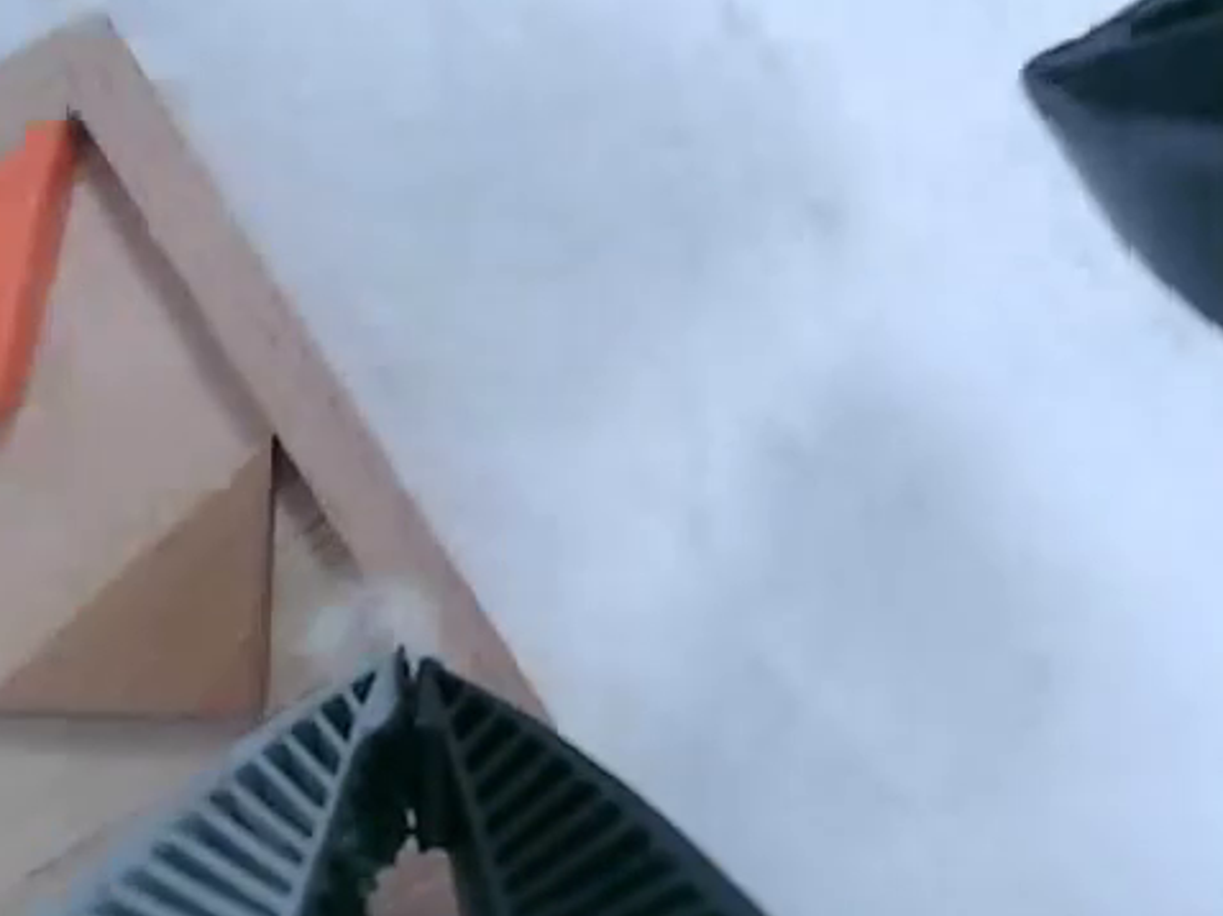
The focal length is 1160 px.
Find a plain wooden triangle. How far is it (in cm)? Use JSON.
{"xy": [165, 643], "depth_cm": 13.9}
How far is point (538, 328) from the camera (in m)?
0.14
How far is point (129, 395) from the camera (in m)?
0.14
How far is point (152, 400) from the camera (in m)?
0.14
